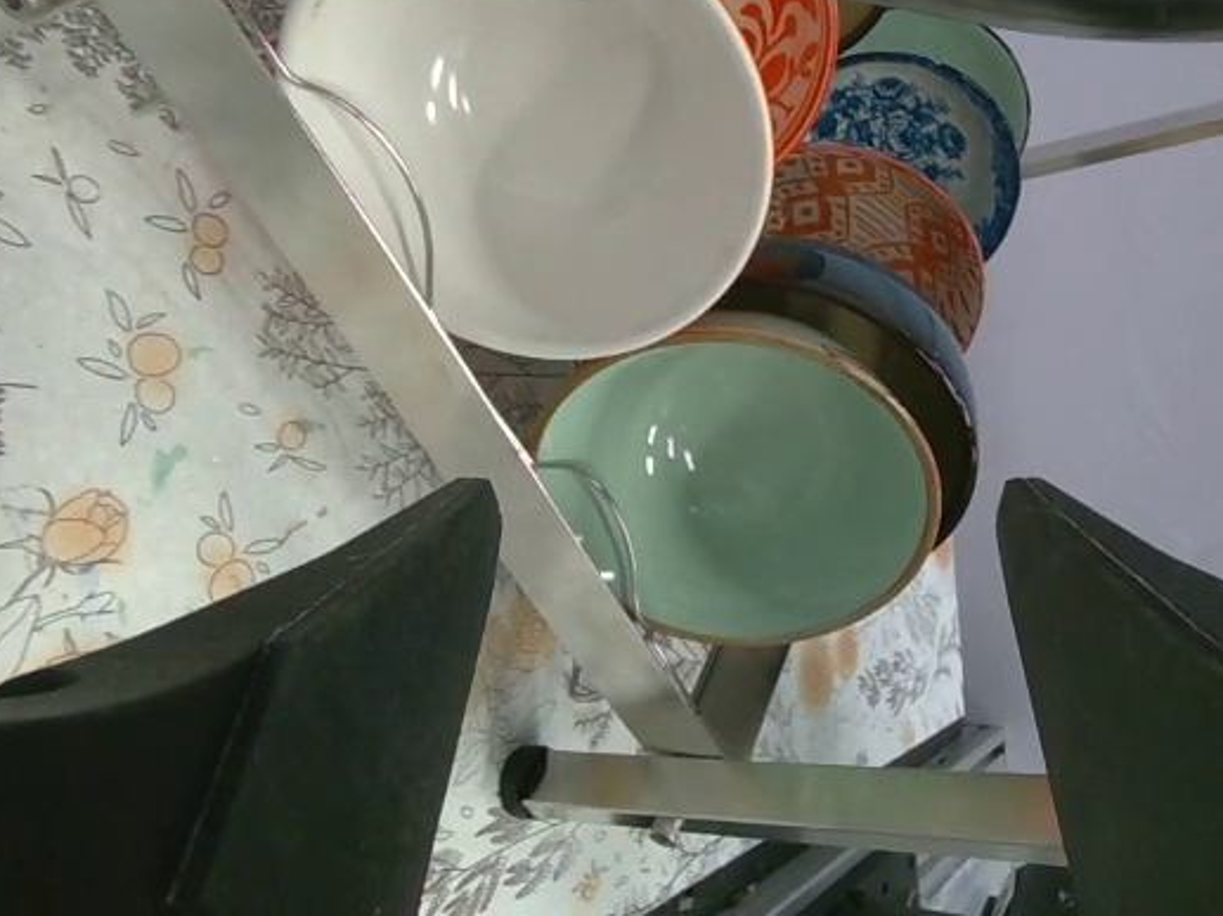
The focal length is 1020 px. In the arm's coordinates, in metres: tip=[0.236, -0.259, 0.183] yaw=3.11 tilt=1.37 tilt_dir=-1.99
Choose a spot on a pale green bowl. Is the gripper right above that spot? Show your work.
Pale green bowl: at (758, 455)
Where the gripper would land: (82, 532)
Error right in the image ≈ 0.146 m
Error up in the image ≈ 0.033 m
Image right, in the arm's axes = (cos(yaw), sin(yaw)) = (cos(3.11), sin(3.11)) = (-1.000, 0.032)
Image up, in the arm's axes = (-sin(yaw), cos(yaw)) = (-0.032, -1.000)
Move = error right × image right + error up × image up = 0.146 × (-1.000, 0.032) + 0.033 × (-0.032, -1.000) = (-0.147, -0.028) m
Goal = tip + move = (0.236, -0.259) + (-0.147, -0.028) = (0.089, -0.287) m
Distance to move = √((-0.147)² + (-0.028)²) = 0.150 m
Lined up (within 0.02 m)? 0.150 ≥ 0.02, so no
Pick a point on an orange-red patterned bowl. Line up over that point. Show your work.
Orange-red patterned bowl: at (855, 200)
Where the gripper would land: (82, 532)
Error right in the image ≈ 0.177 m
Error up in the image ≈ 0.127 m
Image right, in the arm's axes = (cos(yaw), sin(yaw)) = (cos(3.11), sin(3.11)) = (-1.000, 0.032)
Image up, in the arm's axes = (-sin(yaw), cos(yaw)) = (-0.032, -1.000)
Move = error right × image right + error up × image up = 0.177 × (-1.000, 0.032) + 0.127 × (-0.032, -1.000) = (-0.181, -0.121) m
Goal = tip + move = (0.236, -0.259) + (-0.181, -0.121) = (0.055, -0.380) m
Distance to move = √((-0.181)² + (-0.121)²) = 0.218 m
Lined up already (within 0.02 m)? 0.218 ≥ 0.02, so no
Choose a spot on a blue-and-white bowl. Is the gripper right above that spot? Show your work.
Blue-and-white bowl: at (911, 110)
Where the gripper would land: (82, 532)
Error right in the image ≈ 0.254 m
Error up in the image ≈ 0.200 m
Image right, in the arm's axes = (cos(yaw), sin(yaw)) = (cos(3.11), sin(3.11)) = (-1.000, 0.032)
Image up, in the arm's axes = (-sin(yaw), cos(yaw)) = (-0.032, -1.000)
Move = error right × image right + error up × image up = 0.254 × (-1.000, 0.032) + 0.200 × (-0.032, -1.000) = (-0.260, -0.192) m
Goal = tip + move = (0.236, -0.259) + (-0.260, -0.192) = (-0.024, -0.451) m
Distance to move = √((-0.260)² + (-0.192)²) = 0.323 m
Lined up (within 0.02 m)? 0.323 ≥ 0.02, so no
